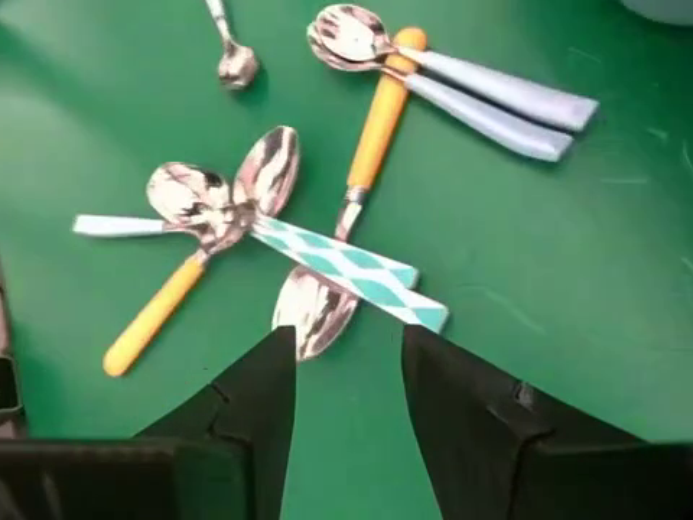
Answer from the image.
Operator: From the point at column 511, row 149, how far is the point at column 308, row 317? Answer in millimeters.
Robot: Looks like 126 millimeters.
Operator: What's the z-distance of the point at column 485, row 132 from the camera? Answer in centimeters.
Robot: That's 23.2 centimeters.
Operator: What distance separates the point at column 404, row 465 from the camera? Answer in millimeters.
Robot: About 218 millimeters from the camera.
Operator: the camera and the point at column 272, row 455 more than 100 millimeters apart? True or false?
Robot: false
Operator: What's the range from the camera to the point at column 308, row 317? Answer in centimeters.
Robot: Its depth is about 22.8 centimeters.
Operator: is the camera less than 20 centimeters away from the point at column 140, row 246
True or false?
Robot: false
